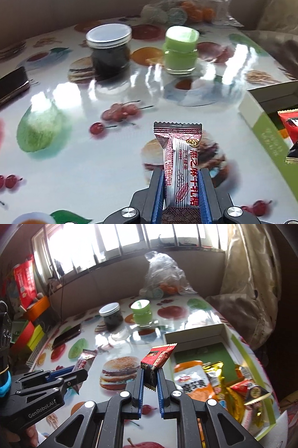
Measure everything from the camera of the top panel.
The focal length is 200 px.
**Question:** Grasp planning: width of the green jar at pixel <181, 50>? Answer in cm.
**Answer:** 5.0 centimetres

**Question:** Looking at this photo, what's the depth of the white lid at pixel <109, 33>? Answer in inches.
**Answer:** 10.3 inches

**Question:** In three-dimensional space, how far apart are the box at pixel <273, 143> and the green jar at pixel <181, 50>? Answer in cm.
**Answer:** 18.0 centimetres

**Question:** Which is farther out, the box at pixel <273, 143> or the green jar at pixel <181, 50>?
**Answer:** the green jar

